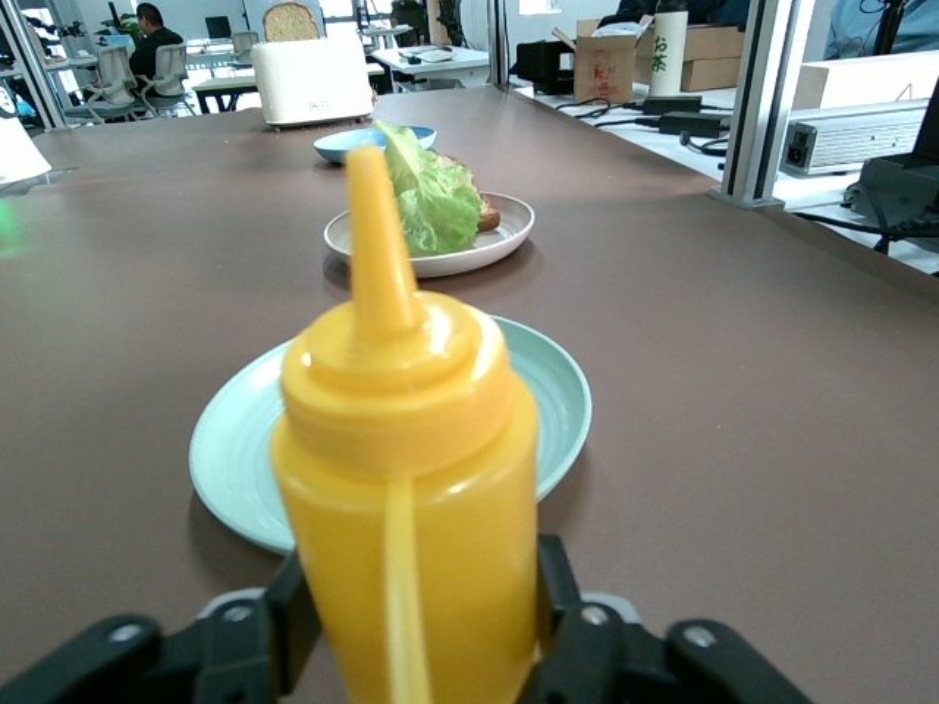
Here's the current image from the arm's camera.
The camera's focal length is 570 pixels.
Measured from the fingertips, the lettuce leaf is 420 mm away.
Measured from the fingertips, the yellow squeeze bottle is 97 mm away.
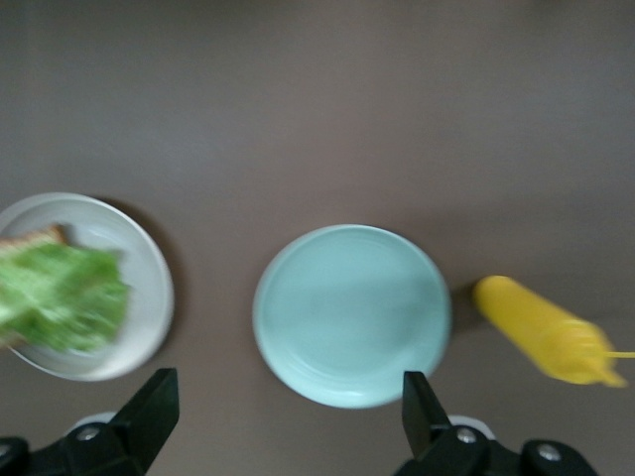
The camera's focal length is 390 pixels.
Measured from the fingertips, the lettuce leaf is 326 mm away.
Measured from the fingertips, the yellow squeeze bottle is 215 mm away.
